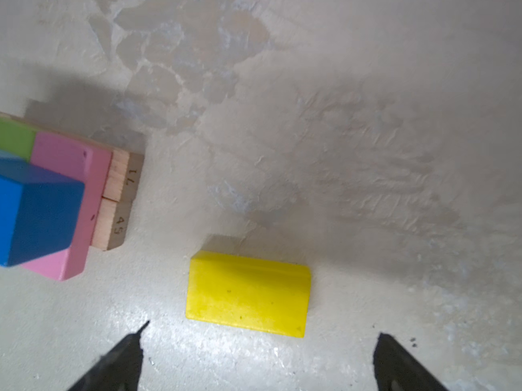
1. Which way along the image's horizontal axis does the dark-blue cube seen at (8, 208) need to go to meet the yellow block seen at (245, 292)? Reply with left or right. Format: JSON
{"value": "right"}
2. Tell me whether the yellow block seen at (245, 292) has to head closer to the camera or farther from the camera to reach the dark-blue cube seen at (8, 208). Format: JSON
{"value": "closer"}
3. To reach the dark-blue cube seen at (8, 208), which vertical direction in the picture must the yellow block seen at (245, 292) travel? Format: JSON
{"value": "up"}
